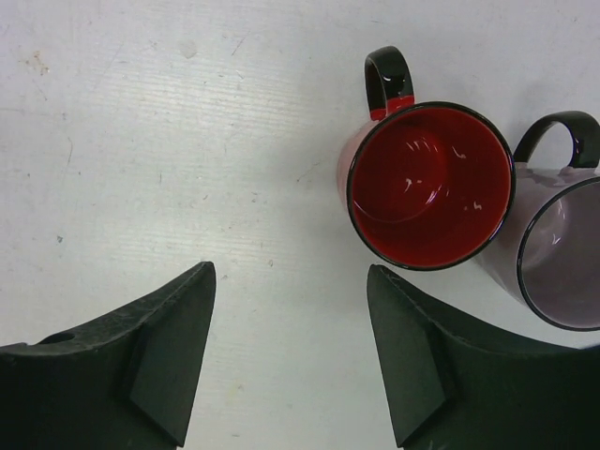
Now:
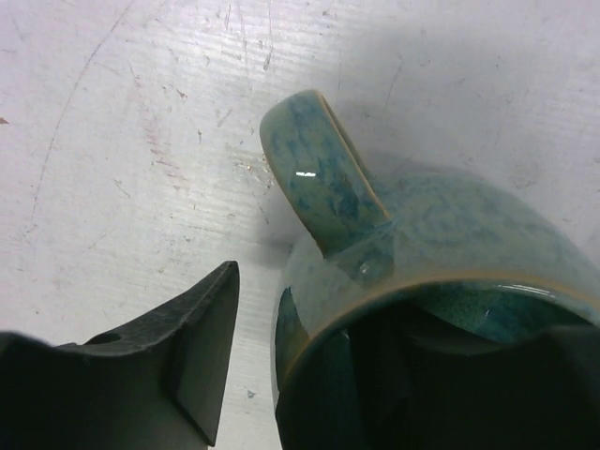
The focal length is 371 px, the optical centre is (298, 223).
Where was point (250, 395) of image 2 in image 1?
[59, 239]
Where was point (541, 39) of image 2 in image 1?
out of view
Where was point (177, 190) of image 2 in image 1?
out of view
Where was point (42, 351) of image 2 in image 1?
on the gripper
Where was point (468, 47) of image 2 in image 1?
out of view
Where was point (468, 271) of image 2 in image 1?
moved
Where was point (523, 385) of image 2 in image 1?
on the gripper
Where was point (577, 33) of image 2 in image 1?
out of view
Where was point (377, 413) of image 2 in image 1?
on the gripper
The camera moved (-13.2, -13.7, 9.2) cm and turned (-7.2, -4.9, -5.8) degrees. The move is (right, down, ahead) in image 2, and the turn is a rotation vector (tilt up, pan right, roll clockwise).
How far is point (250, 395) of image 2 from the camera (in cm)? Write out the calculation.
Same point in image 1: (59, 239)
Lens distortion: small
Without the rotation = (59, 239) rotated by (7.2, 4.9, 5.8) degrees = (102, 171)
Parallax in y = 171 - 395 = -224 px
Pixels from centre = 171 - 223 = -52 px
Depth = (focal length · move down - pixels from centre · move ahead) / parallax = (371 · (-13.7) - (-52) · 9.2) / (-224) = (-5082.7 - (-478.4)) / (-224) = -4604.3 / (-224) = 20.6 cm
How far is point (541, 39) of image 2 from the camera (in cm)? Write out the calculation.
Same point in image 1: out of view, so can't triangulate
Estimated depth ≈ 13.0 cm
